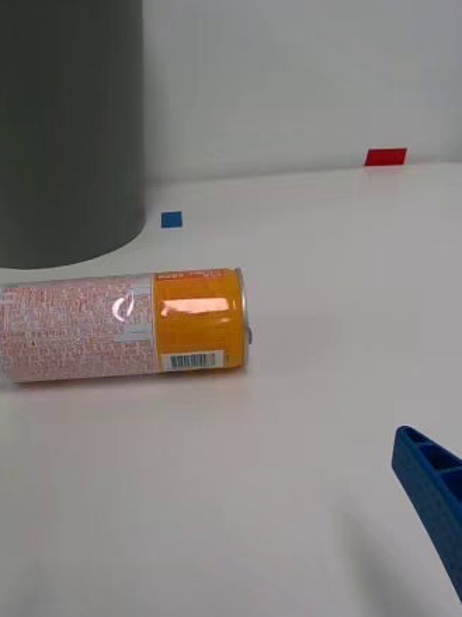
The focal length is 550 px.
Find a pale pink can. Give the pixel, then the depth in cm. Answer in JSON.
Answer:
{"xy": [117, 325], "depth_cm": 26.7}

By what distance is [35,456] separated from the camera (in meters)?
0.248

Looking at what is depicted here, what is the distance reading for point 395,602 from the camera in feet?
0.627

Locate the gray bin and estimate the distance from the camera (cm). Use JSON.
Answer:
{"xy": [23, 83], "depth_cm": 33.5}

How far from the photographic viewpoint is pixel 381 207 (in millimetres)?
498

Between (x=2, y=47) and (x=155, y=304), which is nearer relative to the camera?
(x=155, y=304)

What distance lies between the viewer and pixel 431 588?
0.195m

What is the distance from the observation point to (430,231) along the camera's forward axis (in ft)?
1.474

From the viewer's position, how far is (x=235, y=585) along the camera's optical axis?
0.196m

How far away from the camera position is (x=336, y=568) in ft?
0.660

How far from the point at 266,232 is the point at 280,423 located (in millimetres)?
224

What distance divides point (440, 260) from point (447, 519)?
1.031ft

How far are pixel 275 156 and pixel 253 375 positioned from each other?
346 mm

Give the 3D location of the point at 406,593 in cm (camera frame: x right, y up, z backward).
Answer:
(5.9, -9.7, -19.3)

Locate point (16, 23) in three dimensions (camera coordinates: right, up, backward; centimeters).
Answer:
(-12.8, 17.1, -31.4)

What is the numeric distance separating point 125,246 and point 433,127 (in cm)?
35.6

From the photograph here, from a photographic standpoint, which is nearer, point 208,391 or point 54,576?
point 54,576

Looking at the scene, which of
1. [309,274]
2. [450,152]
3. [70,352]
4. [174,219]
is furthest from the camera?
[450,152]

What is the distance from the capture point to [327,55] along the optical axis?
1.735 ft
